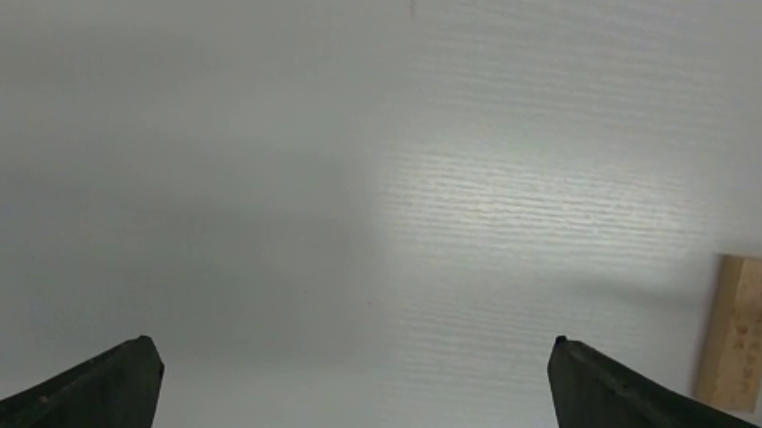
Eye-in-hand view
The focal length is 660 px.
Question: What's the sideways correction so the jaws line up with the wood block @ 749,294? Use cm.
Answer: 18.2 centimetres to the right

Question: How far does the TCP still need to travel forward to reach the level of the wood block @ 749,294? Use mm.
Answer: 107 millimetres

